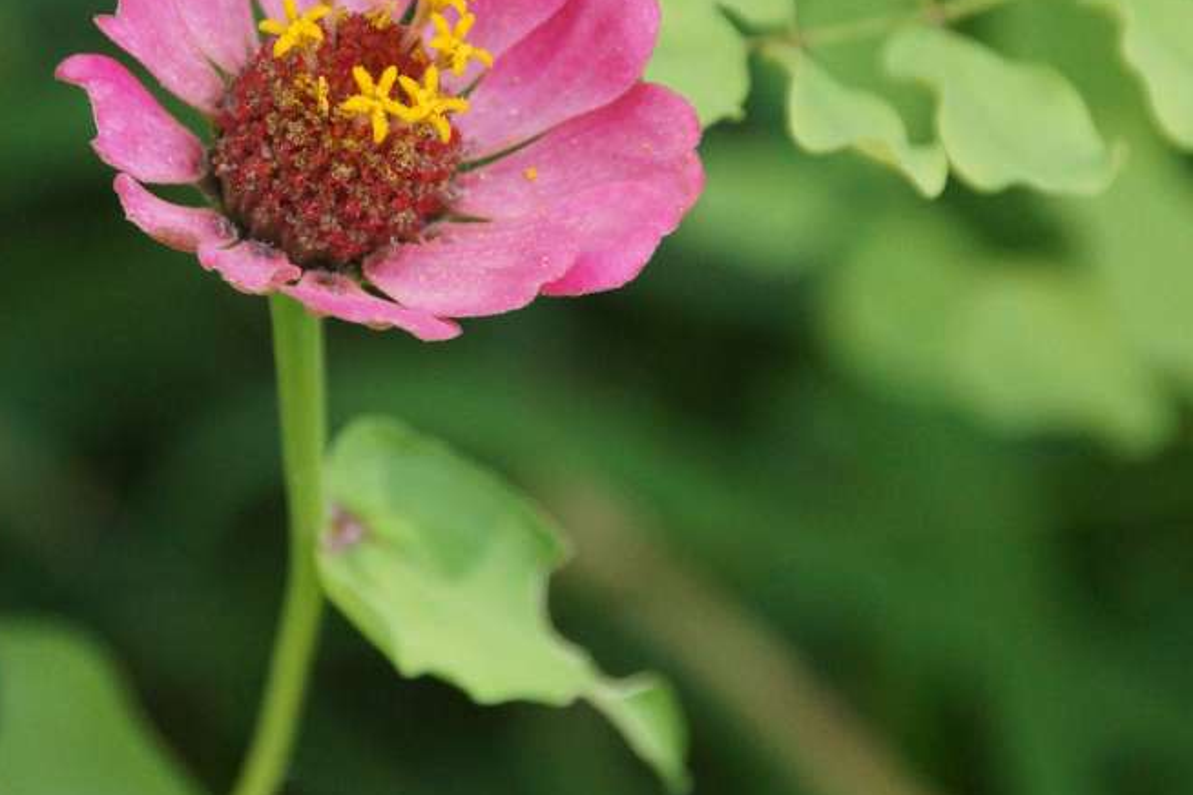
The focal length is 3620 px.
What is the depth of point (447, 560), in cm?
28.7
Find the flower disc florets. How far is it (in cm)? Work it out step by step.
Pixel: (331, 148)
Edge pixels: (298, 263), (371, 19)
Apparent span = √((371 − 298)² + (263 − 19)²) = 255 px
Physical span ≈ 1.9 cm
Depth = focal length × physical span / apparent span = 3620 × 1.9 / 255 = 27.0 cm
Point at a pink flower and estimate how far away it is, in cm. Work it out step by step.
Pixel: (396, 84)
Edge pixels: (101, 17), (692, 152)
Apparent span = √((692 − 101)² + (152 − 17)²) = 606 px
Physical span ≈ 4.5 cm
Depth = focal length × physical span / apparent span = 3620 × 4.5 / 606 = 26.9 cm
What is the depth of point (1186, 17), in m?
0.286
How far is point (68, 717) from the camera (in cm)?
35.6
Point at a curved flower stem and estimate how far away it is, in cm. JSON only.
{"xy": [276, 690], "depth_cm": 29.0}
